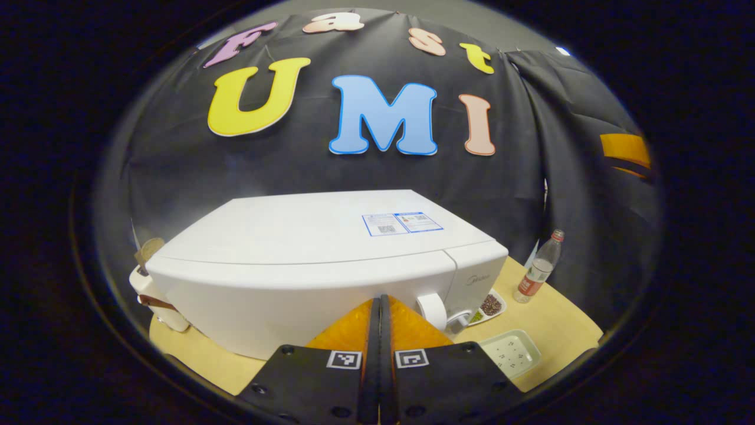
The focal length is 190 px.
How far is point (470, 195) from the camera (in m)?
0.654
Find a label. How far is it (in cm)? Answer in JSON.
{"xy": [399, 223], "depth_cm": 23.1}
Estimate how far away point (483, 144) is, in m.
0.610
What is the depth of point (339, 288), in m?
0.130
